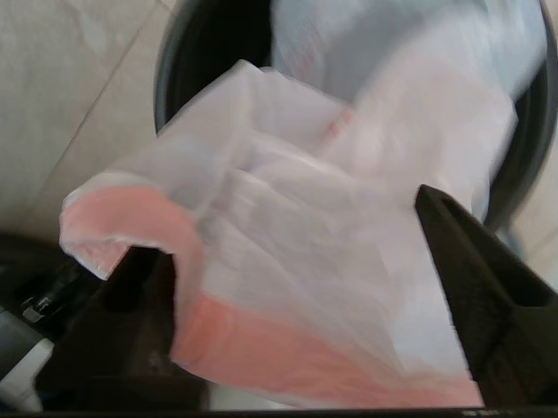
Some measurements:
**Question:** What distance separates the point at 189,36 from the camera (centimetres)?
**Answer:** 24.9 cm.

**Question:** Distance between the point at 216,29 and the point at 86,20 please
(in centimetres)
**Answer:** 32.0 cm.

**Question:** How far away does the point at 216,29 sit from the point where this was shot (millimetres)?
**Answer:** 265 mm.

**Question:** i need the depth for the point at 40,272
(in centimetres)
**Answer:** 38.4 cm.

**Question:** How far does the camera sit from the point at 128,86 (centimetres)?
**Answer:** 50.0 cm.

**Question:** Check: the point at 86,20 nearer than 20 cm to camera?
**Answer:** Nope.

